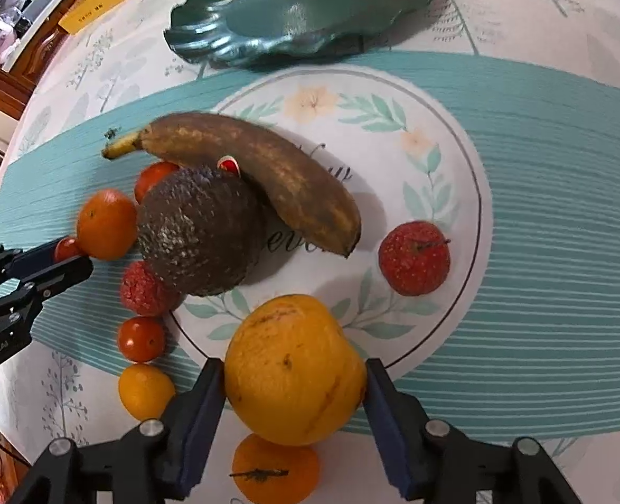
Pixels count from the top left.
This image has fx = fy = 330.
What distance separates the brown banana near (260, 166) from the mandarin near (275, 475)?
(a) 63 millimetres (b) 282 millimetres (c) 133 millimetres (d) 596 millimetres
(c)
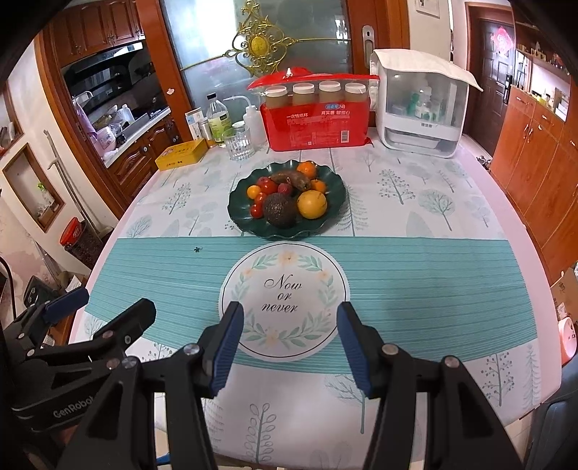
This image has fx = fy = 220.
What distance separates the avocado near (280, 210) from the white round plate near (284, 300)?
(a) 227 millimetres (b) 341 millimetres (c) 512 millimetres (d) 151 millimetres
(d)
